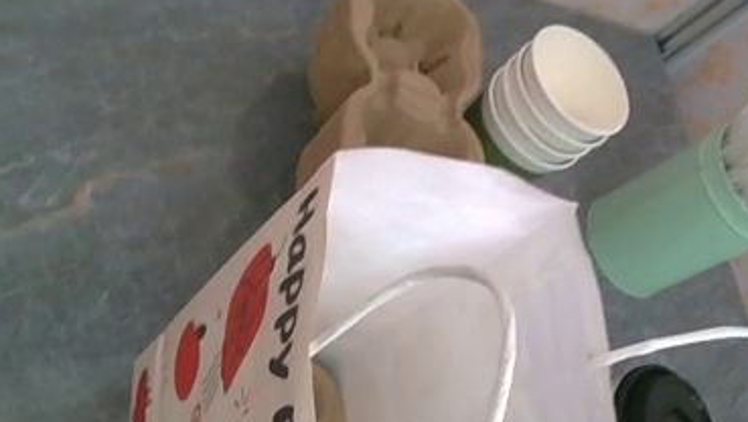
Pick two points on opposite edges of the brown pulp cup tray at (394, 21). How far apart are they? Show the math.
Physical size ~ 12.0 cm
Edges: (314, 43), (478, 33)
Size in the image = sqrt((478 - 314)**2 + (43 - 33)**2) = 164 px
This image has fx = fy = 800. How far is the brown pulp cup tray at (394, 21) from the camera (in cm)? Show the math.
Depth = focal length * physical size / size in the image = 800 * 12.0 / 164 = 58.5 cm
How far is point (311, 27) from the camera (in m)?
0.645
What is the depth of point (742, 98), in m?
0.948
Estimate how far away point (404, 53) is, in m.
0.596
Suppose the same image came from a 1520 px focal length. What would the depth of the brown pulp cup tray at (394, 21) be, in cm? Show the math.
Depth = focal length * physical size / size in the image = 1520 * 12.0 / 164 = 111.2 cm
